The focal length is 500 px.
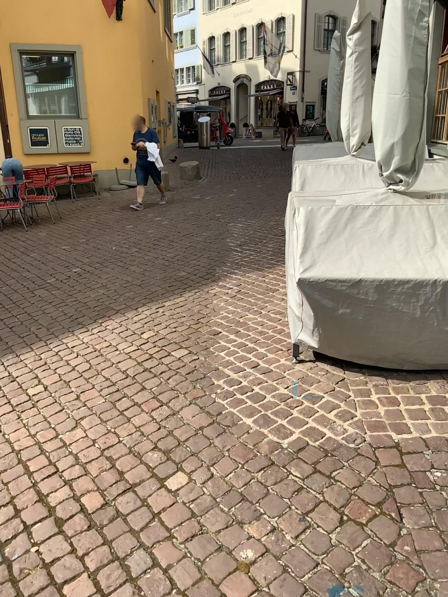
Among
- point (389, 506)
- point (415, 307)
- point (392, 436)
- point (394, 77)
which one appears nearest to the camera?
point (389, 506)

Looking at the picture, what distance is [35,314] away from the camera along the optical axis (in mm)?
4137

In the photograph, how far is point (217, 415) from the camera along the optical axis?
2.51 m

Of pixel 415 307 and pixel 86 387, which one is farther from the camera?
pixel 86 387

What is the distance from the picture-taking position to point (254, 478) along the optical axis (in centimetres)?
206

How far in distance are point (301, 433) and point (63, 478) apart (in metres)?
1.08

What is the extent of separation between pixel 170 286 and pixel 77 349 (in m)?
1.28

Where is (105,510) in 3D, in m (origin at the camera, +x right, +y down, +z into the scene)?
(-0.47, 0.87, 1.97)

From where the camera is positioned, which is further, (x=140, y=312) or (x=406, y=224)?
(x=140, y=312)

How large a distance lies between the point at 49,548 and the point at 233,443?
2.84 feet

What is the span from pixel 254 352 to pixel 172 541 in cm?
146

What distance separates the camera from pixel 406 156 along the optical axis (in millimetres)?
2916

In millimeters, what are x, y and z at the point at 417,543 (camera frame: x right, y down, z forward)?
(666, 861, 1700)

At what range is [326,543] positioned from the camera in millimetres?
1719

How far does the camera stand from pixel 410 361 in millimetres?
2736

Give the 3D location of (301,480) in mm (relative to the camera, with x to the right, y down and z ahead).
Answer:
(317, 767, 2020)

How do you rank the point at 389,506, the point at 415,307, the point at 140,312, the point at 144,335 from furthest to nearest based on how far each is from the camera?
the point at 140,312 > the point at 144,335 > the point at 415,307 > the point at 389,506

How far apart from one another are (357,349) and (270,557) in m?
1.39

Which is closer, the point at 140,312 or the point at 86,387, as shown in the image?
the point at 86,387

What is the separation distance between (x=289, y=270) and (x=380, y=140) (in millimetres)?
981

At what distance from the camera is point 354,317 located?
104 inches

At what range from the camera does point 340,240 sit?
2664 mm

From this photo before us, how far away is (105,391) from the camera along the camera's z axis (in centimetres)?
284
